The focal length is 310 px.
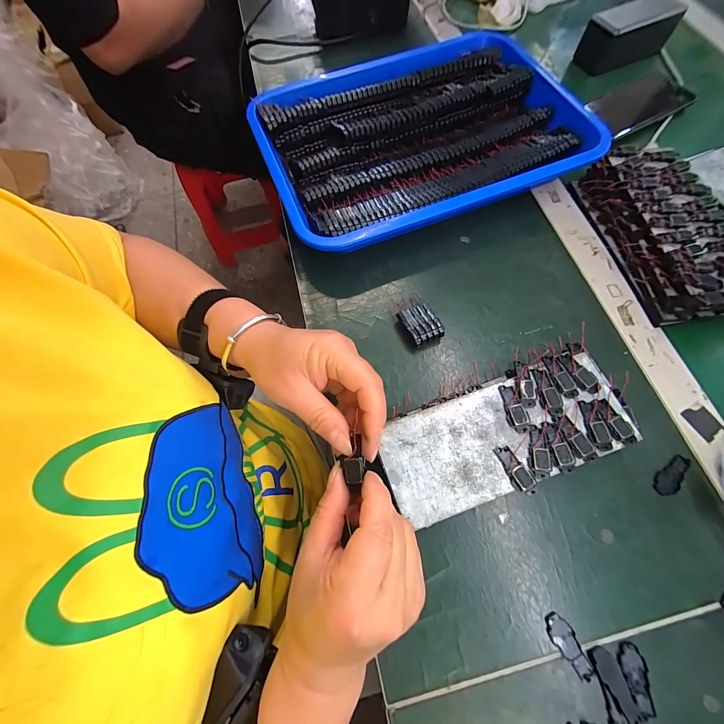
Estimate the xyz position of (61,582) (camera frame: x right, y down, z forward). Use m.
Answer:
(-0.147, 0.108, 0.154)

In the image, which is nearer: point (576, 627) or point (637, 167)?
point (576, 627)

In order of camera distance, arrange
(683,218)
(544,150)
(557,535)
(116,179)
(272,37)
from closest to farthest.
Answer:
1. (557,535)
2. (683,218)
3. (544,150)
4. (272,37)
5. (116,179)

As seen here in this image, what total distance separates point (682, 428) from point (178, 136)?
1.241m

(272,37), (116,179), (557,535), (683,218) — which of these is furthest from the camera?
(116,179)

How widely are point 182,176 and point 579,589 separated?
4.840 ft

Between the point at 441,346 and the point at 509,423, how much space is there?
94mm

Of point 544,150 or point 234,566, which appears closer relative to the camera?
point 234,566

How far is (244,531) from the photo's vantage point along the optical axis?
0.236 meters

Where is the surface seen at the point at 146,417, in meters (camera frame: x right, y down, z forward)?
(-0.137, 0.035, 0.200)

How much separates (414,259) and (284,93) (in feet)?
0.907

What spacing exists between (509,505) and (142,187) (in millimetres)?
2169

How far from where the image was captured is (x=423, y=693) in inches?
8.50

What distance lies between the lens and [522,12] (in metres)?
0.520

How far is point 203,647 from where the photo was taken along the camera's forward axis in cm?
18.1

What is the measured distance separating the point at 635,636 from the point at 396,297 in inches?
12.67

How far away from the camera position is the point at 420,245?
0.353 meters

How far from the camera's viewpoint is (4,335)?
0.158 m

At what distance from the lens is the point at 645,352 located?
299 mm

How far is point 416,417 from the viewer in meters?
0.257

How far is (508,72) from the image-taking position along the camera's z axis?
15.36 inches

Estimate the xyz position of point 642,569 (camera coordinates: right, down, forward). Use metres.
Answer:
(0.211, 0.156, 0.237)

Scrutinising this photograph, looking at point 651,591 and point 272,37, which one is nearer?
point 651,591
